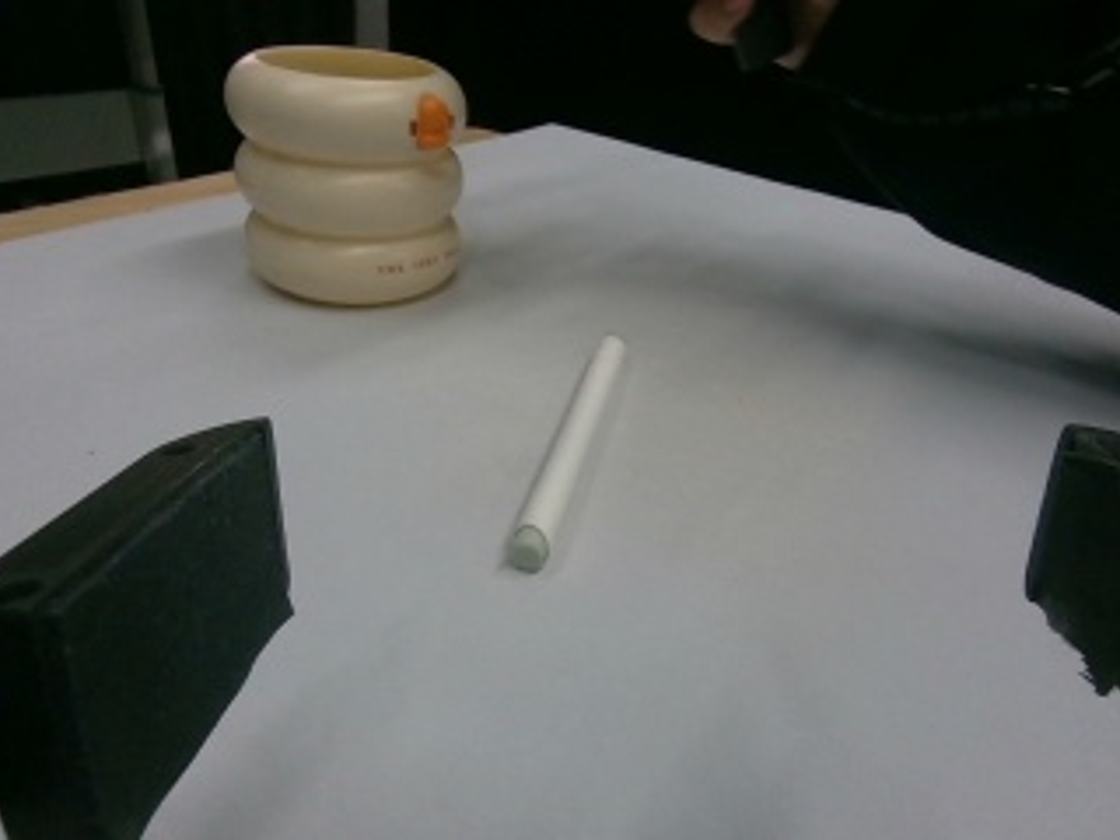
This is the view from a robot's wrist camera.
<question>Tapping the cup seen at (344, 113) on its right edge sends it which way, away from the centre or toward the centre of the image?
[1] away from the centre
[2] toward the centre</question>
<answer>1</answer>
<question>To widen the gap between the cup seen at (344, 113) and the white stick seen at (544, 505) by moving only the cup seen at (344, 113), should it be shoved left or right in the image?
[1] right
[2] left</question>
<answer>2</answer>
